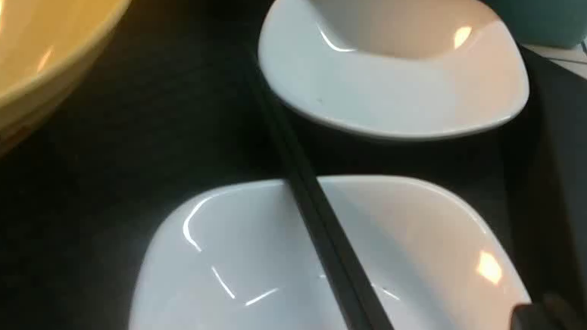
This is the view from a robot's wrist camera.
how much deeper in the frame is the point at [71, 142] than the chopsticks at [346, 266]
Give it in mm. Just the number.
100
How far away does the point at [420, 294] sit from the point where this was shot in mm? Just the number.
252
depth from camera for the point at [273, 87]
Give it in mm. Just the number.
293
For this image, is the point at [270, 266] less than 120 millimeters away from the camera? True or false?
false
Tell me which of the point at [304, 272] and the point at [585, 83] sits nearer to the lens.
point at [304, 272]
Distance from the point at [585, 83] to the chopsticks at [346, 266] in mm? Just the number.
166
